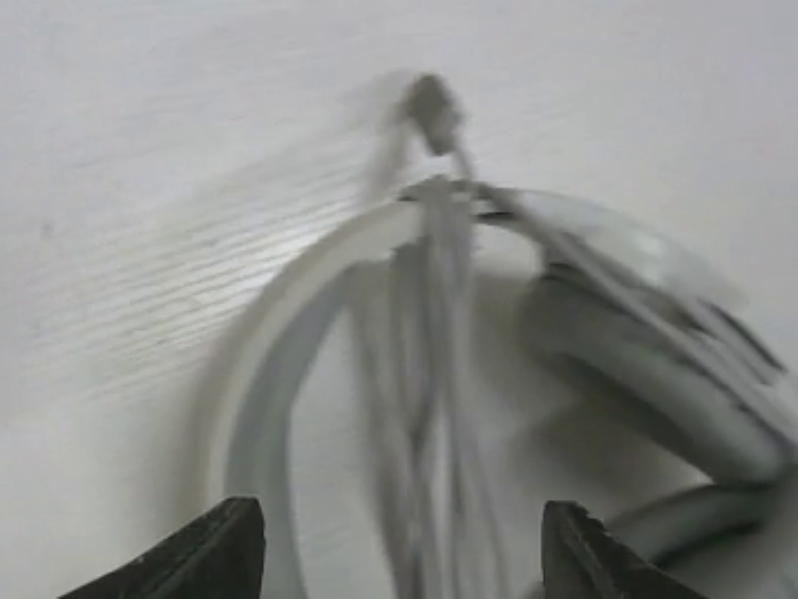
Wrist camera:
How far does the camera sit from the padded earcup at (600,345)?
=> Around 28cm
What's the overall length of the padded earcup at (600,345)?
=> Around 10cm
